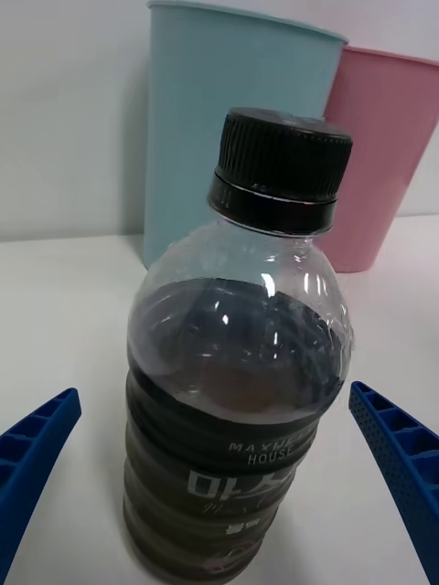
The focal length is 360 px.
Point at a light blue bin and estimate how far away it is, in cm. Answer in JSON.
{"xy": [197, 66], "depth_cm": 24.9}
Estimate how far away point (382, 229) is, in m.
0.42
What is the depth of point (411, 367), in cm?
30.1
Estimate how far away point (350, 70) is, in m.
0.33
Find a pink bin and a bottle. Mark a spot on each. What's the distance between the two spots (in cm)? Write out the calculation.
Pink bin: at (389, 112), depth ~ 33.5 cm
Bottle: at (233, 354), depth ~ 8.7 cm
Offset across the image ~ 24.3 cm
Depth offset = 33.5 - 8.7 = 24.8 cm
Straight-line distance = sqrt(offset across the image**2 + depth offset**2) = sqrt(24.3**2 + 24.8**2) = 34.7 cm
